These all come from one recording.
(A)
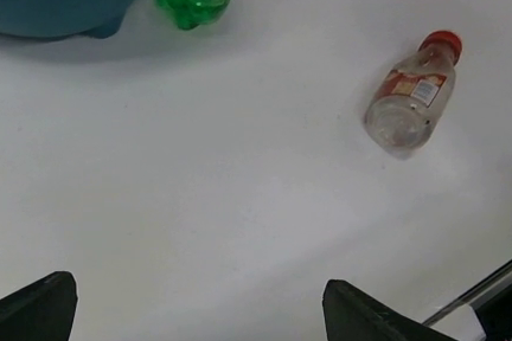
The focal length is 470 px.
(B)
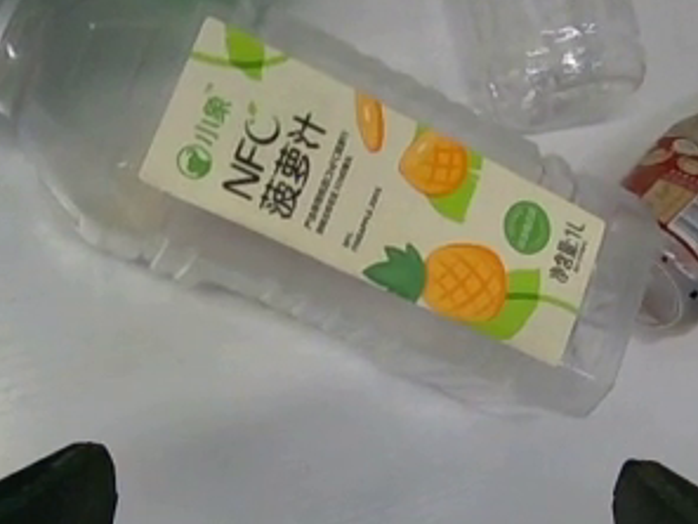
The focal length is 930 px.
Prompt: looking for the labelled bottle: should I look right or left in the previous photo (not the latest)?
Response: Right.

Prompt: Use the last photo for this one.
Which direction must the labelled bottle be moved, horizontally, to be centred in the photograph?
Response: Right.

